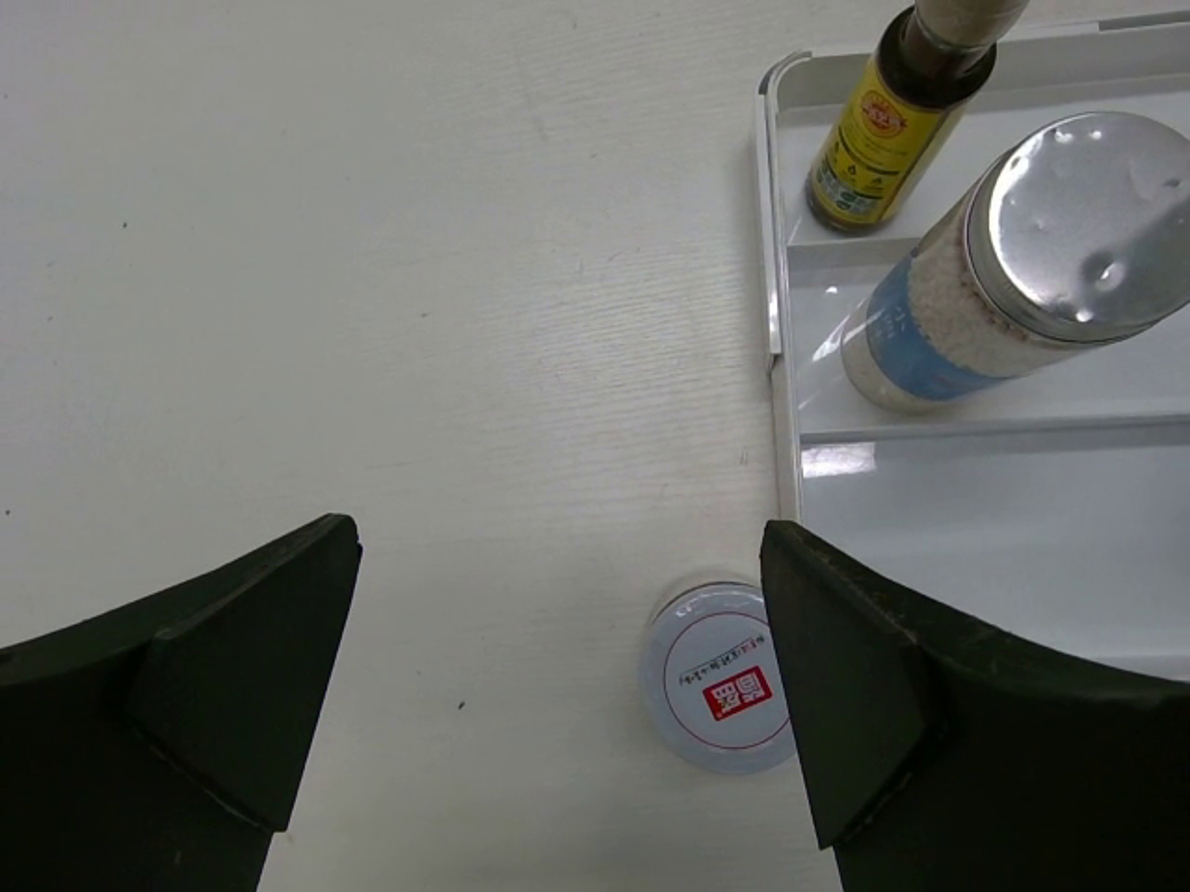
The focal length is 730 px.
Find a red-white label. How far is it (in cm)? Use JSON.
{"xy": [733, 695], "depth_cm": 23.9}
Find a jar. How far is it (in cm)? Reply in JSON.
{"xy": [1060, 259], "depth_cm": 18.2}
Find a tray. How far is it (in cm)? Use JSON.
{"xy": [1031, 506], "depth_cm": 32.0}
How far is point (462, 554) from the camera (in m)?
0.352
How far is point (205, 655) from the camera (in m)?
0.092
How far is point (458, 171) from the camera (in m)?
0.376
